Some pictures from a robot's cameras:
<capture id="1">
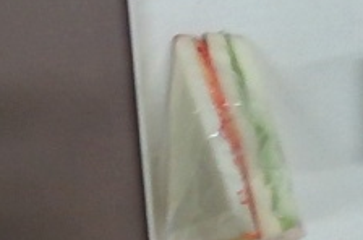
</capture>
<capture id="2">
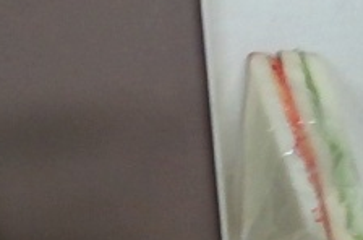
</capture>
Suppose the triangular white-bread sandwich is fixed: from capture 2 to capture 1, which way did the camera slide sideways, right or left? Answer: right
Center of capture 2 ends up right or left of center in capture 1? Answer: left
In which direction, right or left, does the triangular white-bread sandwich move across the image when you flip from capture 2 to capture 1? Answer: left
